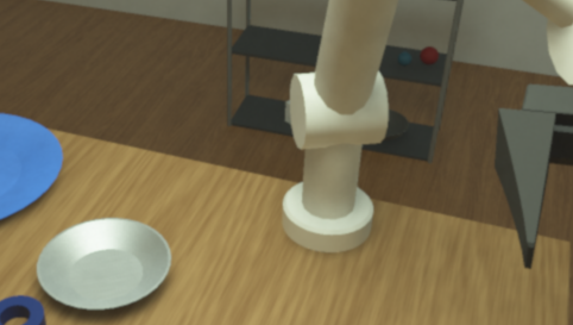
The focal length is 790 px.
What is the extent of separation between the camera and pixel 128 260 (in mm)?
905

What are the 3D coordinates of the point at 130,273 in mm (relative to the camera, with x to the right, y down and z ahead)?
(-177, 126, 888)

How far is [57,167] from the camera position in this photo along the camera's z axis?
1.024 metres

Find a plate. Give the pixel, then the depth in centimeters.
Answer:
[104, 263], 89.8 centimeters

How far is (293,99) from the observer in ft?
2.933

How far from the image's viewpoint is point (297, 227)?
93.2 cm

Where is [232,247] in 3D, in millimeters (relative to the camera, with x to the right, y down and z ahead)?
(-64, 100, 939)

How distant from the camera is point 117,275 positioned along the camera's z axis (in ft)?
2.899

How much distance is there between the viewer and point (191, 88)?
290.0 centimetres

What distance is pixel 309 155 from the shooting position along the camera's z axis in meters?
0.901

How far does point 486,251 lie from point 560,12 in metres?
0.424

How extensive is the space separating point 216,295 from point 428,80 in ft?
5.529

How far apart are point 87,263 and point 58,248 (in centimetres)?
3.8

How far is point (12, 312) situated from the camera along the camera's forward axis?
0.822 meters
